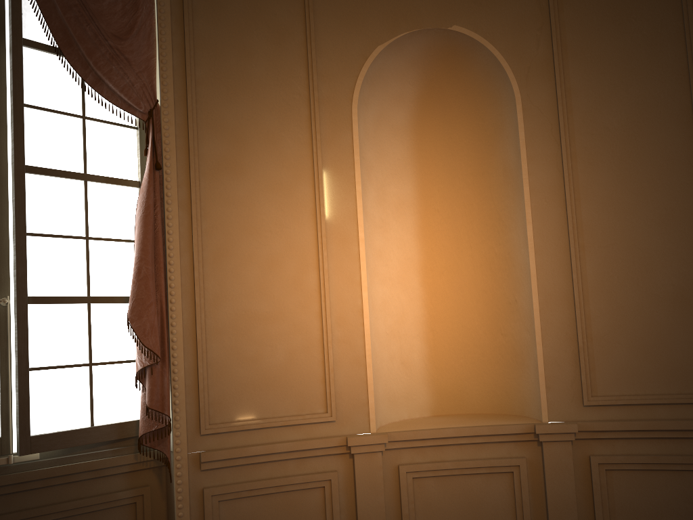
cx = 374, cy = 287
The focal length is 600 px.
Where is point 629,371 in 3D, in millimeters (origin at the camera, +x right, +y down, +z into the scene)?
(1343, 441, 3164)

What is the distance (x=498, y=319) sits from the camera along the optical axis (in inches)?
143

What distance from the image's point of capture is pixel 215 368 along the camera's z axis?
307 centimetres

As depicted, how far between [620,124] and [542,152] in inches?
16.7

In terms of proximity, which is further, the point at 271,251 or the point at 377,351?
the point at 377,351

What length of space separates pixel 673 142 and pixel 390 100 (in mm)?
1633

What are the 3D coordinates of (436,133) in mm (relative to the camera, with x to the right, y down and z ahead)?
(397, -991, 3849)

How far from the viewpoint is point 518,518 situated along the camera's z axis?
3.21m

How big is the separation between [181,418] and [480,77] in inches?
102

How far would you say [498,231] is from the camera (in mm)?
3629

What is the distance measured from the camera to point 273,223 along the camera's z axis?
3233mm

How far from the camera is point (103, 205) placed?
309 cm

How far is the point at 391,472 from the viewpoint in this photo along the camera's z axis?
3242 millimetres

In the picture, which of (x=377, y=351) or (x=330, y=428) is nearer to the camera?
(x=330, y=428)

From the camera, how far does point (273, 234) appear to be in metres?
3.23

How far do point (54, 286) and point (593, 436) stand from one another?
2.82 metres

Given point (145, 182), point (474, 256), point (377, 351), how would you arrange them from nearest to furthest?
point (145, 182)
point (377, 351)
point (474, 256)

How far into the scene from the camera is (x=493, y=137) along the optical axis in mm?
3651

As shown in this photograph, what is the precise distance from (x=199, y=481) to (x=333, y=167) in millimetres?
1788

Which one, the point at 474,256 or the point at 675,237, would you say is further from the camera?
the point at 474,256

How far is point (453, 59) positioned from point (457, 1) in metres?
0.33

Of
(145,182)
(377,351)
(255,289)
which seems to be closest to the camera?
(145,182)

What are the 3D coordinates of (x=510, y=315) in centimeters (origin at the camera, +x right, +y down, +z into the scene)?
(81, 16, 356)
